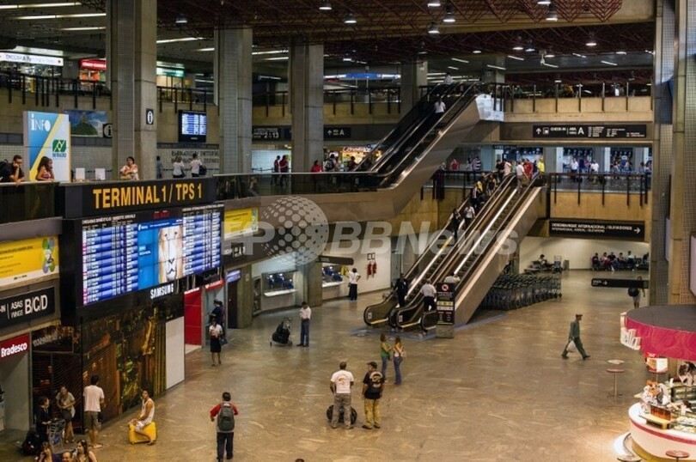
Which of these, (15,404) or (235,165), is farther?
(235,165)

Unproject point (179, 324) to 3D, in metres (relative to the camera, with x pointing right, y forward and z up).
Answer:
(-3.73, 20.16, -2.06)

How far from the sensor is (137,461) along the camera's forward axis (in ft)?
48.2

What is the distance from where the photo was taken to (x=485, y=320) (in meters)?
28.7

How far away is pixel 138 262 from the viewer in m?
17.2

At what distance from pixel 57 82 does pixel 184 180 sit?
43.8ft

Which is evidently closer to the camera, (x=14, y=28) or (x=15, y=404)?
(x=15, y=404)

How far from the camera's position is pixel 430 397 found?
1888 centimetres

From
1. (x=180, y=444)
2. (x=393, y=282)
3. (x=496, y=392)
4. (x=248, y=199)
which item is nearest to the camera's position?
(x=180, y=444)

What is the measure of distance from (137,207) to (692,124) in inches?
459

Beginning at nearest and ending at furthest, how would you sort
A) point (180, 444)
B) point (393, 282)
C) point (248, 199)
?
point (180, 444) < point (248, 199) < point (393, 282)

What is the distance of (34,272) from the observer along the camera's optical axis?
14.4 m

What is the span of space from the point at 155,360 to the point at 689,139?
12.2 metres

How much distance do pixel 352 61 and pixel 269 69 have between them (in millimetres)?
7409

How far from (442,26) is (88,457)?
22007 millimetres

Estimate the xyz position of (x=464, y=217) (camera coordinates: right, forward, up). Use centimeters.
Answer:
(408, 3195, 47)

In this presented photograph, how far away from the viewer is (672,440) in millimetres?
14047

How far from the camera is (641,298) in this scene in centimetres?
3491

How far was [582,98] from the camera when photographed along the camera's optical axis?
3803 cm

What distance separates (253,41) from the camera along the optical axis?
118 feet

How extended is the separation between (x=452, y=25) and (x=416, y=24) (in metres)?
1.24

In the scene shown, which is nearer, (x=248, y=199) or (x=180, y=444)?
(x=180, y=444)

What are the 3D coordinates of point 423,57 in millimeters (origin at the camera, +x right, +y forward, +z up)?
(3382, 41031, 7788)
